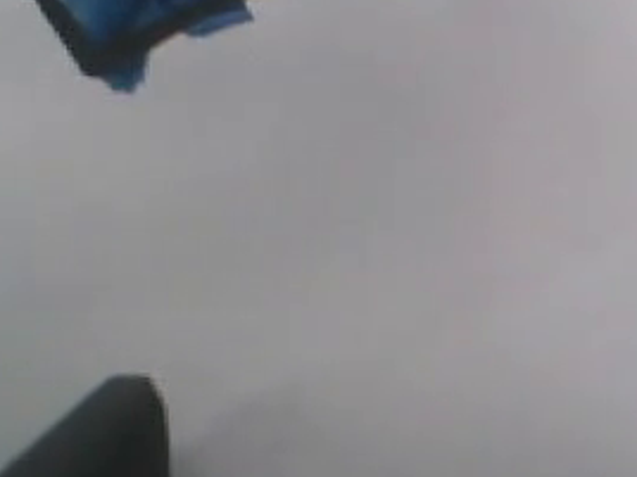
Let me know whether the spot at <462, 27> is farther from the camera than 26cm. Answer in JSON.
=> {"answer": false}
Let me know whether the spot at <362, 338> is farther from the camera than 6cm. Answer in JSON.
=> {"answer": true}
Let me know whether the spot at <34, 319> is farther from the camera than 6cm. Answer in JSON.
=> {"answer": true}
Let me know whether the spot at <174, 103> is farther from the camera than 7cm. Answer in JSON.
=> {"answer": true}
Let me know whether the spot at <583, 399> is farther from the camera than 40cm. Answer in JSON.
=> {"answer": false}
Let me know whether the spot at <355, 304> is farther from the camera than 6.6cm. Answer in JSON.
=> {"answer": true}
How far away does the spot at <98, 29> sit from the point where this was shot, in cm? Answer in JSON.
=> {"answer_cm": 16}
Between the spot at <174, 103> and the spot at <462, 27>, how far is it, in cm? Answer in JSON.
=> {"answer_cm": 4}
